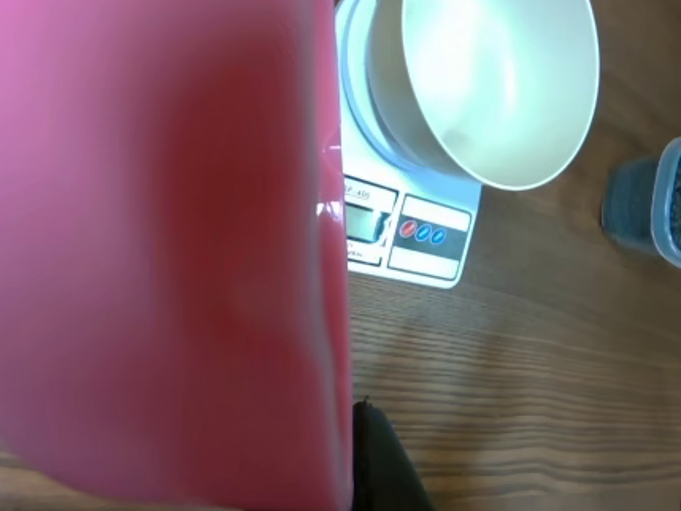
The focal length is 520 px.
Compare the depth of the spot at (457, 245) and the spot at (524, 264); which is closer to the camera?
(1) the spot at (524, 264) (2) the spot at (457, 245)
(2) the spot at (457, 245)

i need the depth for the white bowl at (499, 65)
(1) 121 cm (2) 21 cm (3) 37 cm (4) 67 cm
(3) 37 cm

please estimate depth for the white scale at (419, 226)
(1) 78 cm (2) 18 cm (3) 38 cm
(3) 38 cm

What depth would a depth sensor at the camera report for the spot at (457, 318)?
(1) 63 cm (2) 43 cm (3) 91 cm (4) 30 cm
(2) 43 cm

How long would a straight line from the spot at (524, 264) to the white scale at (419, 226) be?
(1) 7 cm (2) 14 cm
(2) 14 cm

I want to know how far the spot at (457, 318) is from the white bowl at (499, 65).
(1) 43 cm (2) 20 cm
(2) 20 cm

From where this photo was taken, how far away is the spot at (542, 440)?
(1) 50 cm (2) 29 cm
(1) 50 cm

The spot at (457, 245) from the spot at (529, 440), distance?
(1) 22 cm (2) 12 cm (3) 6 cm
(1) 22 cm

